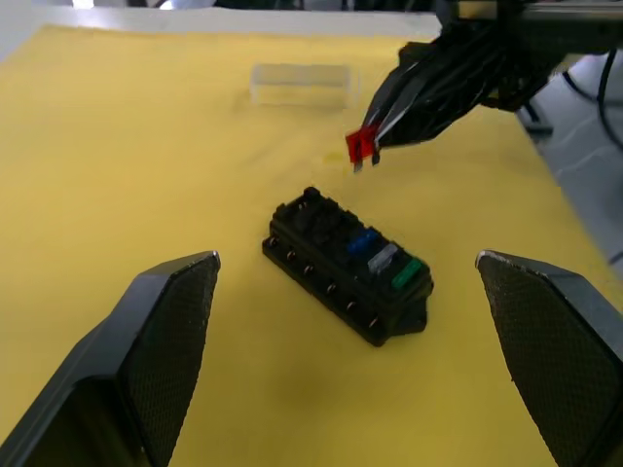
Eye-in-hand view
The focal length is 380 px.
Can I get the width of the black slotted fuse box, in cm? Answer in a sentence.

The estimated width of the black slotted fuse box is 5 cm.

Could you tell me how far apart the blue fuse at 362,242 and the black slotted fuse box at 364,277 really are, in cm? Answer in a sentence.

The straight-line distance between the blue fuse at 362,242 and the black slotted fuse box at 364,277 is 2 cm.

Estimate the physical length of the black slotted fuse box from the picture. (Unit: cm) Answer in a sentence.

The span of the black slotted fuse box along its longest direction is 10 cm.

